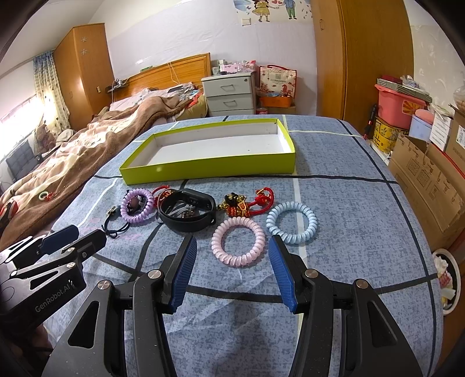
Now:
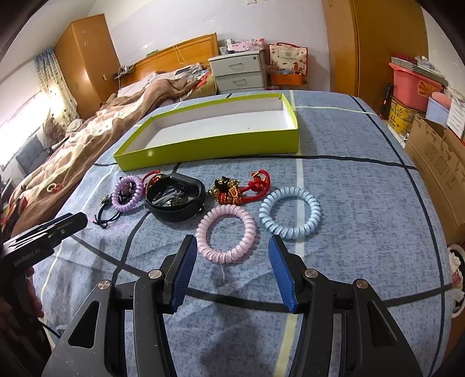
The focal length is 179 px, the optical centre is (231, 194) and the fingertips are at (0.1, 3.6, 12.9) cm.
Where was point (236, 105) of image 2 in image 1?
[235, 128]
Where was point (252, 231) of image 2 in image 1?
[262, 238]
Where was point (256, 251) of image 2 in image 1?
[266, 255]
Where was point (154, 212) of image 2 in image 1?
[169, 223]
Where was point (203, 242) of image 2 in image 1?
[219, 248]
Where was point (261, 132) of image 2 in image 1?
[262, 155]
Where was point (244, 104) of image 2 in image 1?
[242, 128]
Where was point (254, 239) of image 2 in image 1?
[264, 245]
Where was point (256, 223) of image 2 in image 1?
[264, 232]
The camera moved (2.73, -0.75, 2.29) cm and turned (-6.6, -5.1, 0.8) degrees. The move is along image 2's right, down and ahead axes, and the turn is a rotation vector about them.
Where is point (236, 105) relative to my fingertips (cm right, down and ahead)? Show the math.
In image 1: (235, 128)
Lens distortion: small
Without the rotation = (235, 128) rotated by (6.6, 5.1, -0.8) degrees = (251, 103)
Parallax in x = 251 - 236 = 15 px
Pixels from centre = 251 - 231 = 20 px
Depth = (focal length * move right - pixels from centre * move ahead) / parallax = (179 * 2.73 - 20 * 2.29) / 15 = (488.67 - 45.8) / 15 = 442.87 / 15 = 29.5 cm
Right of the camera ~ 1.0 cm
Down from the camera ~ -16.1 cm
From the fingertips = (right, down, depth) - fingertips = (1.0, -16.1, 29.5) - (0.1, 3.6, 12.9) = (0.9, -19.7, 16.6) cm
If I closed now, would that point be between the fingertips? no
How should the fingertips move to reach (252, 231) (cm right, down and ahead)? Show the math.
In image 1: (262, 238)
Lens distortion: small
Without the rotation = (262, 238) rotated by (6.6, 5.1, -0.8) degrees = (278, 217)
Parallax in x = 278 - 252 = 26 px
Pixels from centre = 278 - 231 = 47 px
Depth = (focal length * move right - pixels from centre * move ahead) / parallax = (179 * 2.73 - 47 * 2.29) / 26 = (488.67 - 107.63) / 26 = 381.04 / 26 = 14.7 cm
Right of the camera = (x - centre x) * depth / focal length = (252 - 231) * 14.7 / 179 = 1.7 cm
Down from the camera = (y - centre y) * depth / focal length = (231 - 194) * 14.7 / 179 = 3.0 cm
From the fingertips = (right, down, depth) - fingertips = (1.7, 3.0, 14.7) - (0.1, 3.6, 12.9) = (1.6, -0.6, 1.8) cm
If I closed now, would that point be between the fingertips? no
